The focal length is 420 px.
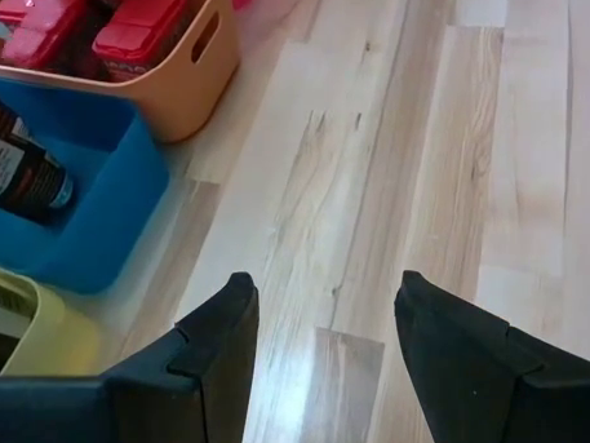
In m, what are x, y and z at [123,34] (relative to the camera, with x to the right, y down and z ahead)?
(-0.117, -0.127, 0.280)

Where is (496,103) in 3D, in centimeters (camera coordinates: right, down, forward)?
(14.4, -8.4, 30.0)

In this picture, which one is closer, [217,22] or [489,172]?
[489,172]

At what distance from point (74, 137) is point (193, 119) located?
0.11 metres

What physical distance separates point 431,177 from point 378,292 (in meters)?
0.09

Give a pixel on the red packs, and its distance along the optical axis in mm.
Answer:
(91, 18), 311 mm

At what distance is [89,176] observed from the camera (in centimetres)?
33.8

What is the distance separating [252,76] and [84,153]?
0.16 m

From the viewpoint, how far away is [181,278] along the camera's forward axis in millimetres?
280

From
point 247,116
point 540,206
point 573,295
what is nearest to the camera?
point 573,295

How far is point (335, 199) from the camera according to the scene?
287mm

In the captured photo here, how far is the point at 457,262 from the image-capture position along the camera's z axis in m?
0.25

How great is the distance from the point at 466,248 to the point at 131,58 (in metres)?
0.25

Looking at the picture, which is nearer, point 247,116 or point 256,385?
point 256,385

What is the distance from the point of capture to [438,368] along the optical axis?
81 mm

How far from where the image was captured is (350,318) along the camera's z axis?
9.75 inches

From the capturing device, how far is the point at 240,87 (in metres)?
0.36

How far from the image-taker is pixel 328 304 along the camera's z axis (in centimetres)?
25.4
